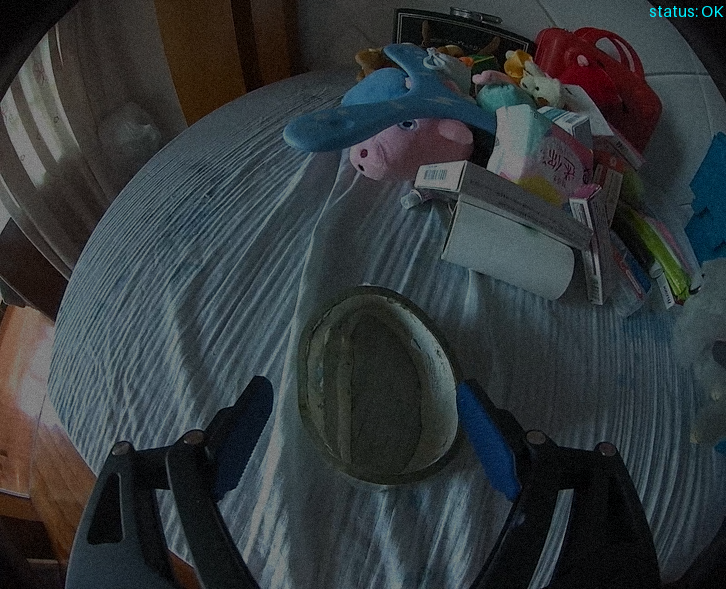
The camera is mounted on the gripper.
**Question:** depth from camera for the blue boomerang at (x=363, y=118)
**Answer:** 153mm

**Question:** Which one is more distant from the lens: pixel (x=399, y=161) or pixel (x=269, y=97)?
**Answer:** pixel (x=269, y=97)

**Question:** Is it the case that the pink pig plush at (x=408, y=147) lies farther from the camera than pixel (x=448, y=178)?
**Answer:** yes

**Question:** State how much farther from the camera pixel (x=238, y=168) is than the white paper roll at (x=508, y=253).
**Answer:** 100mm

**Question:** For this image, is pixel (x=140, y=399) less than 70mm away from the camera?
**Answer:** no

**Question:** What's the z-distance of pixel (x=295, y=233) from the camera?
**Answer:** 215mm

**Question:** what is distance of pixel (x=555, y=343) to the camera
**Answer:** 171mm

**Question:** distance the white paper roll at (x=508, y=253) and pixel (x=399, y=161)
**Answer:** 106mm

